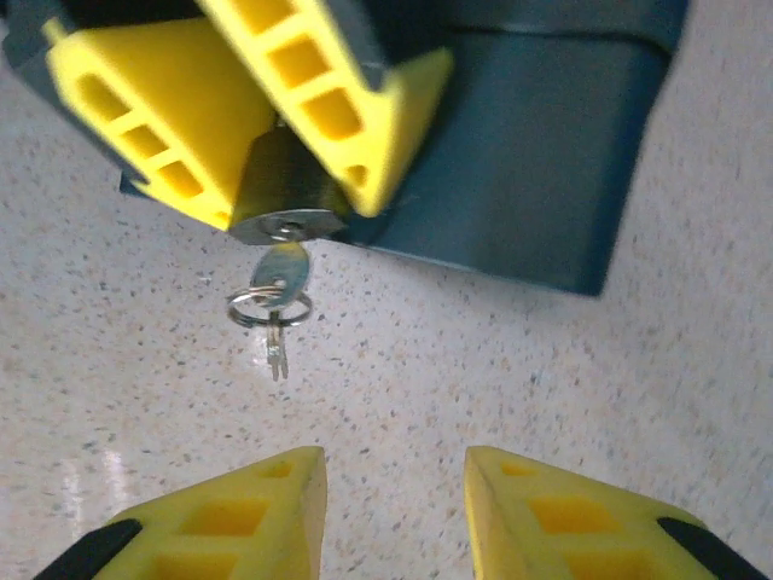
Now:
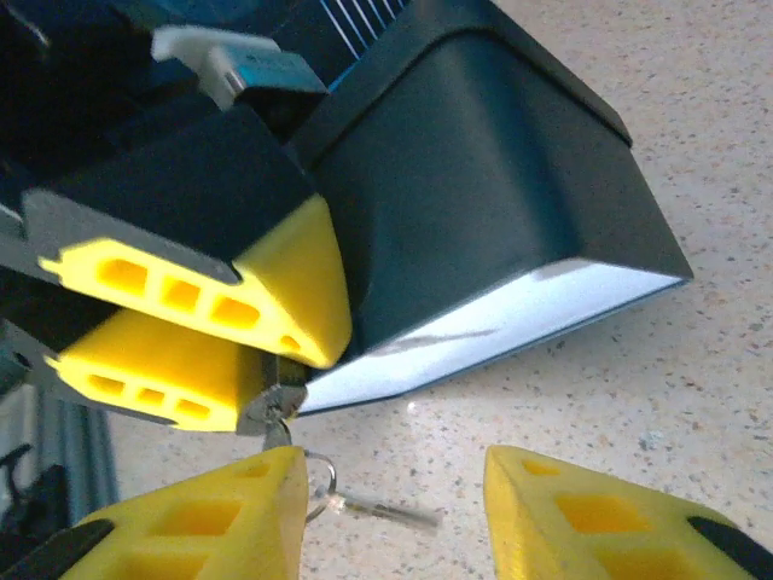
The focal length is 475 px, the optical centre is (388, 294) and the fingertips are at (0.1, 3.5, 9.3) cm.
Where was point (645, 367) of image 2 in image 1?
[561, 323]
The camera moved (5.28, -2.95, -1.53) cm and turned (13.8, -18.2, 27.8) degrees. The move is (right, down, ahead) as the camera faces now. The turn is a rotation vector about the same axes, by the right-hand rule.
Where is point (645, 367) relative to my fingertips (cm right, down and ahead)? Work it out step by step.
Match in image 1: (561, 323)
Lens distortion: small
With the camera's turn undone = (561, 323) rotated by (-13.8, 18.2, -27.8) degrees = (786, 308)
Shift in x = 786 - 645 = 141 px
Pixels from centre = 786 - 388 = 398 px
Depth = (focal length · move right - pixels from centre · move ahead) / shift = (475 · 5.28 - 398 · (-1.53)) / 141 = (2508 - (-608.94)) / 141 = 3116.94 / 141 = 22.1 cm
Right of the camera = (x - centre x) · depth / focal length = (645 - 388) · 22.1 / 475 = 12.0 cm
Down from the camera = (y - centre y) · depth / focal length = (367 - 294) · 22.1 / 475 = 3.4 cm
From the fingertips = (right, down, depth) - fingertips = (12.0, 3.4, 22.1) - (0.1, 3.5, 9.3) = (11.9, -0.1, 12.8) cm
Between the fingers? no
